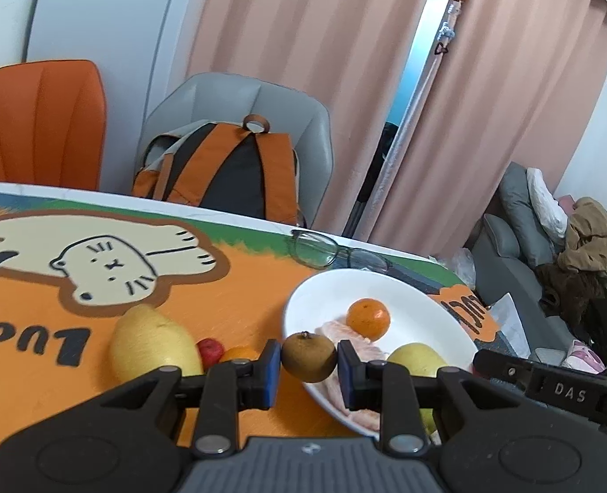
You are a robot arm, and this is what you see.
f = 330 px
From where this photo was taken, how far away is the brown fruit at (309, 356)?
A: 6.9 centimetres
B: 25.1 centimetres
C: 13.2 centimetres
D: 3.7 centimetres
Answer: C
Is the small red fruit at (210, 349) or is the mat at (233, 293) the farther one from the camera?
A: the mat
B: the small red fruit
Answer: A
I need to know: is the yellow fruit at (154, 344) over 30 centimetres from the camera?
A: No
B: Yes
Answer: A
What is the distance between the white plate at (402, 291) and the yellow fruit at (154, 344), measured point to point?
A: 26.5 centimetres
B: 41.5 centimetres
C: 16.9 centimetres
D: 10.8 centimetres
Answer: A
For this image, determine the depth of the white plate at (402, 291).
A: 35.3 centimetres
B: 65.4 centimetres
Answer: A
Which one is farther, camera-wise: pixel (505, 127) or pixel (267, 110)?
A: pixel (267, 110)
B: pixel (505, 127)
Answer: B
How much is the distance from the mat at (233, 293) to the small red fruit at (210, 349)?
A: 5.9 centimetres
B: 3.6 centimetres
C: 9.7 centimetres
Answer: C
